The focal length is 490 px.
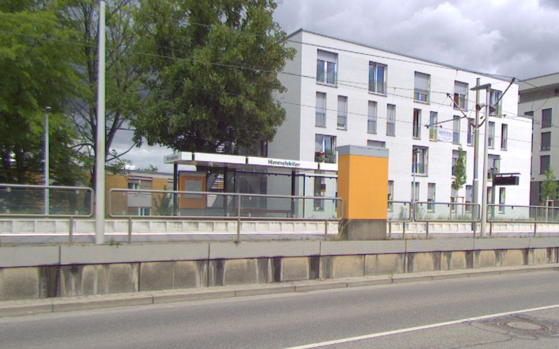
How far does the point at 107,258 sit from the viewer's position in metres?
8.05

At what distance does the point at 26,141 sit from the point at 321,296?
67.5ft

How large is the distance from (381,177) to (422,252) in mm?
2151

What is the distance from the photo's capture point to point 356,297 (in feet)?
28.1

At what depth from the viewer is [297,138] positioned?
117 ft

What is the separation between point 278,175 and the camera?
38076 mm

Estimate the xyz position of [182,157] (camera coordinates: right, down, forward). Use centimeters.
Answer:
(-372, -62, 1938)

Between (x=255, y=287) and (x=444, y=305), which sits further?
(x=255, y=287)

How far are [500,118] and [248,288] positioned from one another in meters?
44.9

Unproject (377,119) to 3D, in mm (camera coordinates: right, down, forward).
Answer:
(7974, -4266, 39316)

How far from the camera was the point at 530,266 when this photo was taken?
12.7m

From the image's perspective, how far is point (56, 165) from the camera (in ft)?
95.5

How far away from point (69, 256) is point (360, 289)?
202 inches

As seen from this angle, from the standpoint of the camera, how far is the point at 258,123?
73.9 feet

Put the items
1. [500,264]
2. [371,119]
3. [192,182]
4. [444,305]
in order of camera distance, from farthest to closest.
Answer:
[371,119] > [192,182] > [500,264] > [444,305]

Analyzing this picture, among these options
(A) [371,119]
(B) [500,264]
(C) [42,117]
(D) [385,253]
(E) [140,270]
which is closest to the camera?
(E) [140,270]

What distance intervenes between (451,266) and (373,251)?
264 cm

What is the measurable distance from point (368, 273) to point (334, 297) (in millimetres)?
2425

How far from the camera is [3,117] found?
92.3 feet

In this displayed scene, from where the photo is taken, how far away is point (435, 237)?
11691 millimetres

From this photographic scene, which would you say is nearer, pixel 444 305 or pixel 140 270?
pixel 444 305

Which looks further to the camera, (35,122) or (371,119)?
(371,119)

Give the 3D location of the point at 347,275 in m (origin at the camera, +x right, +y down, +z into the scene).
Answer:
(1.44, 2.06, 10.16)
